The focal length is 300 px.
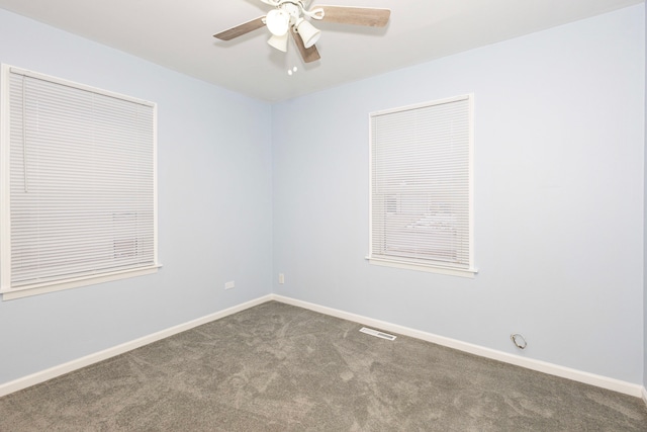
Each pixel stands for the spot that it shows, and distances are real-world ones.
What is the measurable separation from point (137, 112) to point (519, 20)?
331 centimetres

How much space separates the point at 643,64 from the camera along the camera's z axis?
203 cm

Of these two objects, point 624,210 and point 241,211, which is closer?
point 624,210

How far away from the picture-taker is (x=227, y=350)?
108 inches

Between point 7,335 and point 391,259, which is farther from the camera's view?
point 391,259

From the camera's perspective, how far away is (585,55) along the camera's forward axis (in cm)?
218

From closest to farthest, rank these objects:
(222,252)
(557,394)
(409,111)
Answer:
(557,394) < (409,111) < (222,252)

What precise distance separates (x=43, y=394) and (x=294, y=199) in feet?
9.29

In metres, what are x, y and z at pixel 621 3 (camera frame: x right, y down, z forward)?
(2.04, -1.45, 2.03)

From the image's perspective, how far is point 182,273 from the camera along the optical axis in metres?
3.16

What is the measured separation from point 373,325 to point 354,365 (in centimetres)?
81

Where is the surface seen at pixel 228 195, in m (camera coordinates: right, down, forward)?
(-1.16, -0.25, 3.62)

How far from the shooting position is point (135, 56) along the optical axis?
108 inches

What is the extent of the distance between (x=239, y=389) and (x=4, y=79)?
277 cm

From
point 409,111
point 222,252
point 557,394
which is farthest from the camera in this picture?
point 222,252

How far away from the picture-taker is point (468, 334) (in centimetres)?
270

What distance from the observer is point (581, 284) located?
2.23 m

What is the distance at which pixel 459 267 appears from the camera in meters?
2.71

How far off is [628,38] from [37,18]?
425cm

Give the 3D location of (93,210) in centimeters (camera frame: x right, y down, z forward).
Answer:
(-198, -4, 254)

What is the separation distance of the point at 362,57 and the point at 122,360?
344cm

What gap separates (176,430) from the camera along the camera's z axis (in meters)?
1.78

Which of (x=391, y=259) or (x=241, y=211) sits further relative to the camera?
(x=241, y=211)
